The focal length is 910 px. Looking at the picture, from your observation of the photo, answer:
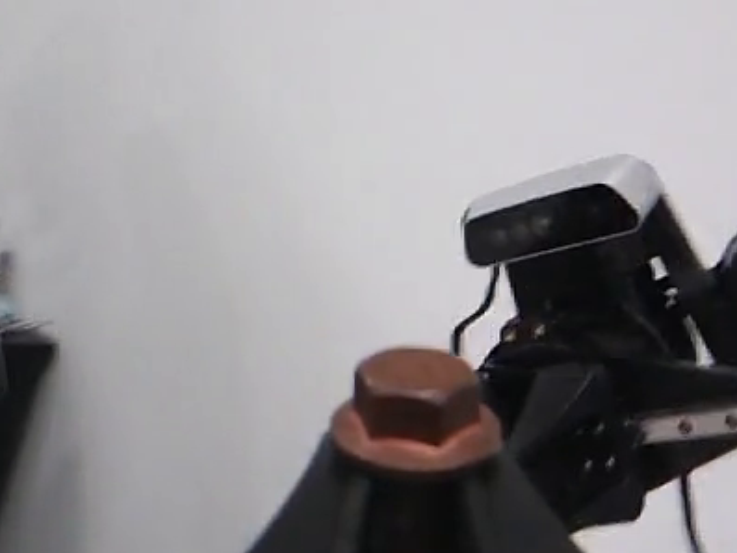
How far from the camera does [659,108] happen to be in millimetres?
670

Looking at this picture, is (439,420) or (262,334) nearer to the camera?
(439,420)

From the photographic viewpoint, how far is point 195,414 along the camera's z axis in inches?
31.42

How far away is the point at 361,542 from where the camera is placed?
0.095m

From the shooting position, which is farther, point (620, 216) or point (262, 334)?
point (262, 334)

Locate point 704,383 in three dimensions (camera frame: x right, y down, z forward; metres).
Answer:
(0.110, 0.035, 0.299)

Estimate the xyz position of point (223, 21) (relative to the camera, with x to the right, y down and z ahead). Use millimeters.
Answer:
(-128, -226, 807)

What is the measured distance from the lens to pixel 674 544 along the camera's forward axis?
64.3 cm

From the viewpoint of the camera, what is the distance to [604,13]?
69.0 cm

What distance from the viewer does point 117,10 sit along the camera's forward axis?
0.850 meters

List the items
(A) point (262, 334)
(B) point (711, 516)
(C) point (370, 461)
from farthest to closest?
(A) point (262, 334) > (B) point (711, 516) > (C) point (370, 461)

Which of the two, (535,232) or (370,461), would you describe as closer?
(370,461)

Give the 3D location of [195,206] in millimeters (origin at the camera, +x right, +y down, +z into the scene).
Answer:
(-152, -62, 811)

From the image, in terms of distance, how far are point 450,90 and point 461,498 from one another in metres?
0.657

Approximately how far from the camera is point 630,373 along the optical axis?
30.2 centimetres

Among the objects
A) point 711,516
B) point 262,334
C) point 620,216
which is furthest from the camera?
point 262,334

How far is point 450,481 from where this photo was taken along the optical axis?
3.93 inches

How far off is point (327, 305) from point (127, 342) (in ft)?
0.659

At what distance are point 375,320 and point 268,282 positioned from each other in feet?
0.339

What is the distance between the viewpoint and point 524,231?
1.126ft

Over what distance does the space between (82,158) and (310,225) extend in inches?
9.73

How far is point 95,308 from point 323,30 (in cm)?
32.7

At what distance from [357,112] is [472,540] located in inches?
26.98
